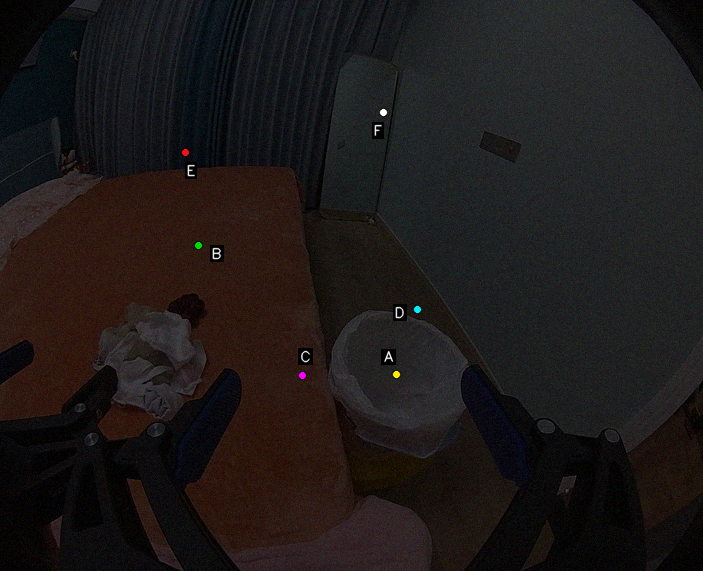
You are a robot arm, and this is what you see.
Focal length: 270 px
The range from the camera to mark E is 1580 mm.
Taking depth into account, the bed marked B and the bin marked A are 636 mm apart.
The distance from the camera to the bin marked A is 619 mm.
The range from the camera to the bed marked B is 680 mm.
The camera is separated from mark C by 430 mm.
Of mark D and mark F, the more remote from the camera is mark F.
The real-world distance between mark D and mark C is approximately 1089 mm.
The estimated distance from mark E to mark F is 1608 mm.
